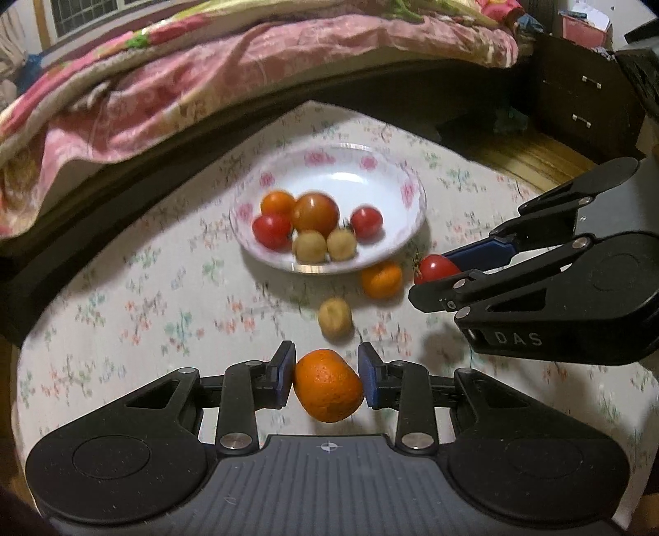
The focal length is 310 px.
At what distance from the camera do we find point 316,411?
12.4cm

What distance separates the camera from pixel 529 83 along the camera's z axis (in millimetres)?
907

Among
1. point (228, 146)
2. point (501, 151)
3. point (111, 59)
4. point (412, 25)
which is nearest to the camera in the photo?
point (111, 59)

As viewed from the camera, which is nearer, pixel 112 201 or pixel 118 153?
pixel 118 153

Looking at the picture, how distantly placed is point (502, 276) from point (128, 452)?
13.9 centimetres

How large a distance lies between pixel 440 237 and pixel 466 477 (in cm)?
26.0

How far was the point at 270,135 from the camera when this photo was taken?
38.5 cm

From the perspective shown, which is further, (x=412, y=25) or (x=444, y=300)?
(x=412, y=25)

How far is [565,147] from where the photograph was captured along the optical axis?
955 millimetres

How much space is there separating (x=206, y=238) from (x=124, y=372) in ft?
0.532

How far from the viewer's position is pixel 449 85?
0.612 m

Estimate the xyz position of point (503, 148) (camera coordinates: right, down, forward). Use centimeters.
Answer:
(62.7, -47.3, 92.9)

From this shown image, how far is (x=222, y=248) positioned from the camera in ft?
0.967

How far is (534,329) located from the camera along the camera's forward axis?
8.0 cm

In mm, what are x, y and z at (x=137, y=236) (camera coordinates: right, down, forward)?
(-231, -49, 311)

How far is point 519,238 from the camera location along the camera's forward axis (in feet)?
0.496

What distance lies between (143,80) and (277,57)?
180mm

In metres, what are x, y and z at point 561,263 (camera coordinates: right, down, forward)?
(0.086, -0.005, 0.092)

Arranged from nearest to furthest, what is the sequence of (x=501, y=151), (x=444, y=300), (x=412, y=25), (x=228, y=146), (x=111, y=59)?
1. (x=444, y=300)
2. (x=111, y=59)
3. (x=228, y=146)
4. (x=412, y=25)
5. (x=501, y=151)

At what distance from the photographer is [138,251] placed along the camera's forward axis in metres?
0.301

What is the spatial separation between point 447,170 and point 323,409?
328 mm

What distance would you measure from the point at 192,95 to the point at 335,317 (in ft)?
0.954

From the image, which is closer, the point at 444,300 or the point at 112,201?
the point at 444,300
